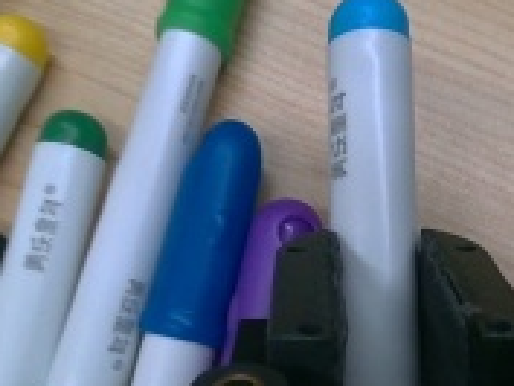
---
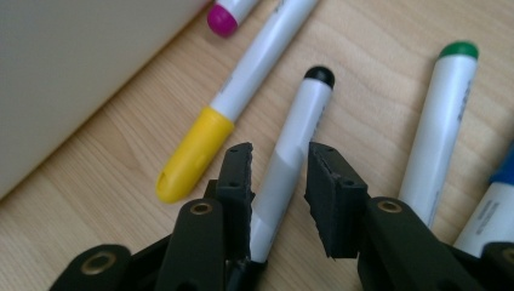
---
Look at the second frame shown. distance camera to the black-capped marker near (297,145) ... 11.4 centimetres
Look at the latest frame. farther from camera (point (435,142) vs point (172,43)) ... Point (172,43)
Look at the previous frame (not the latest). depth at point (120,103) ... 15.5 centimetres
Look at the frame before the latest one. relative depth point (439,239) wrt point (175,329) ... -3.2 centimetres
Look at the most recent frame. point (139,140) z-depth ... 13.5 centimetres
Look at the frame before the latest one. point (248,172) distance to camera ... 13.2 centimetres
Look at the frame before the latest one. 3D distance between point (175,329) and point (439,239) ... 5.6 centimetres
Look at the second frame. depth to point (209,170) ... 12.9 centimetres
